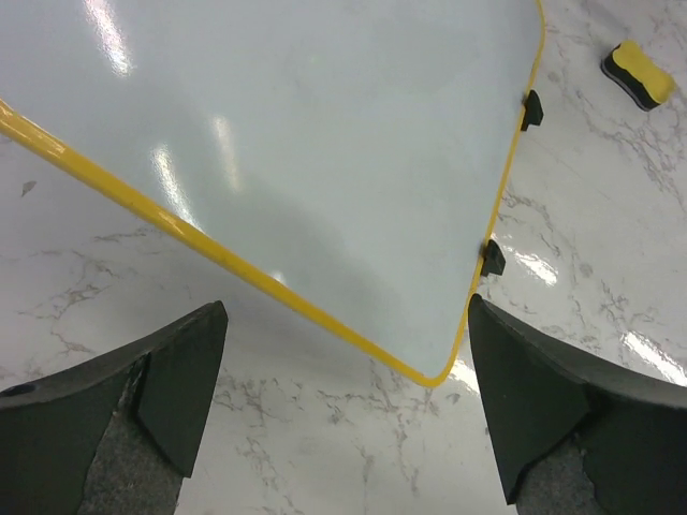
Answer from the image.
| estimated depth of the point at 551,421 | 3.4 inches |
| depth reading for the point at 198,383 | 4.8 inches |
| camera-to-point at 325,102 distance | 7.0 inches |
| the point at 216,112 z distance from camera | 5.6 inches |
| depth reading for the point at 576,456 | 3.0 inches |
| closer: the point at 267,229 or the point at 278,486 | the point at 267,229 |
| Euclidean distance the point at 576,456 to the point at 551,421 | 0.4 inches |
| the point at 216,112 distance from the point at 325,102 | 2.1 inches |
